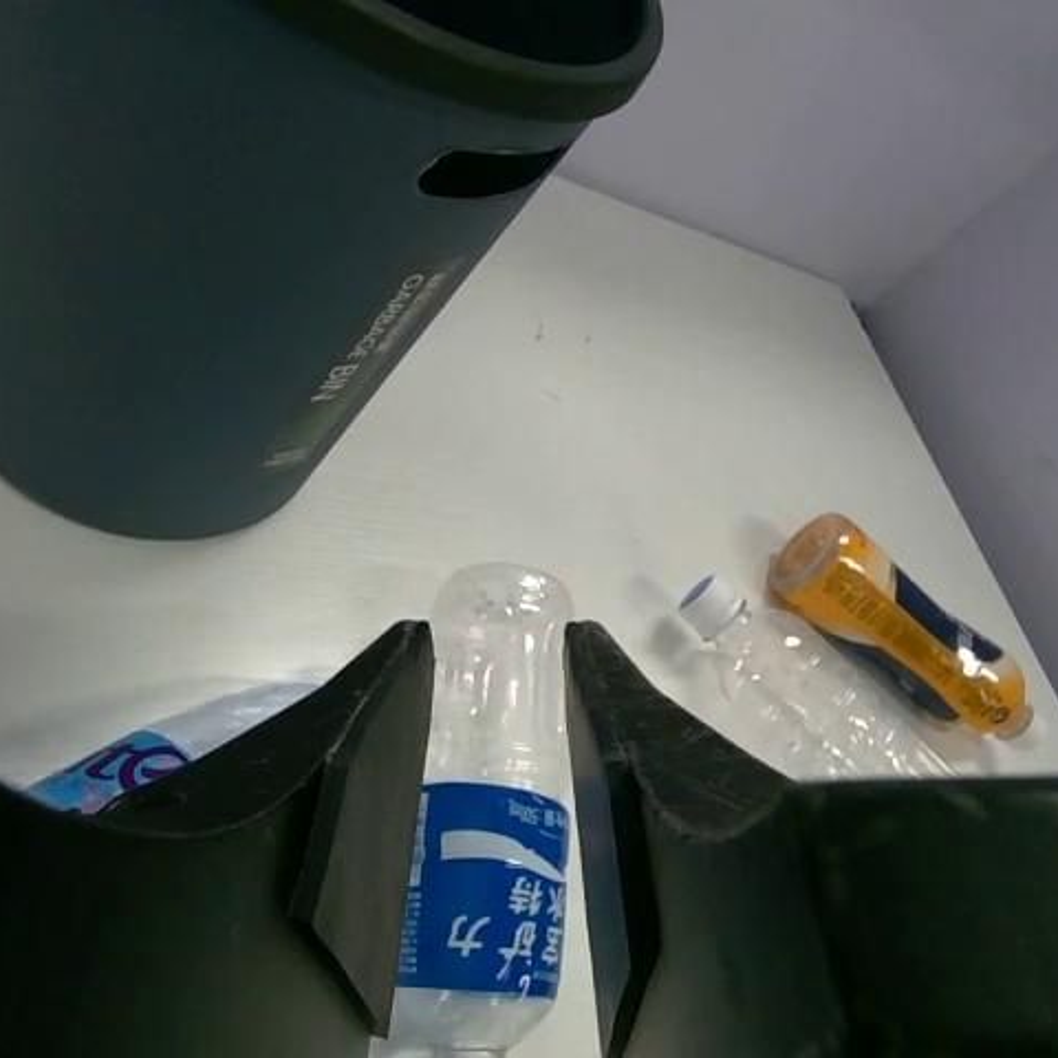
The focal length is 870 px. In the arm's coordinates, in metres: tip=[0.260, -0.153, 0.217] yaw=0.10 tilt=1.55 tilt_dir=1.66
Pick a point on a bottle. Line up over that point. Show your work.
Bottle: pixel (486, 909)
Spot straight below the gripper: (193, 915)
Offset right in the image ≈ 0.084 m
Offset up in the image ≈ 0.002 m
Image right, in the arm's axes = (cos(yaw), sin(yaw)) = (cos(0.10), sin(0.10)) = (0.995, 0.100)
Image up, in the arm's axes = (-sin(yaw), cos(yaw)) = (-0.100, 0.995)
Move = offset right × image right + offset up × image up = 0.084 × (0.995, 0.100) + 0.002 × (-0.100, 0.995) = (0.083, 0.010) m
Goal = tip + move = (0.260, -0.153) + (0.083, 0.010) = (0.343, -0.143) m
Length of the move = √(0.083² + 0.010²) = 0.084 m
Lined up to begin with (within 0.02 m)? 0.084 ≥ 0.02, so no
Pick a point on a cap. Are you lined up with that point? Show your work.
Cap: pixel (710, 605)
Spot straight below the gripper: (193, 915)
Offset right in the image ≈ 0.224 m
Offset up in the image ≈ 0.180 m
Image right, in the arm's axes = (cos(yaw), sin(yaw)) = (cos(0.10), sin(0.10)) = (0.995, 0.100)
Image up, in the arm's axes = (-sin(yaw), cos(yaw)) = (-0.100, 0.995)
Move = offset right × image right + offset up × image up = 0.224 × (0.995, 0.100) + 0.180 × (-0.100, 0.995) = (0.205, 0.201) m
Goal = tip + move = (0.260, -0.153) + (0.205, 0.201) = (0.465, 0.048) m
Length of the move = √(0.205² + 0.201²) = 0.287 m
Lined up (within 0.02 m)? 0.287 ≥ 0.02, so no
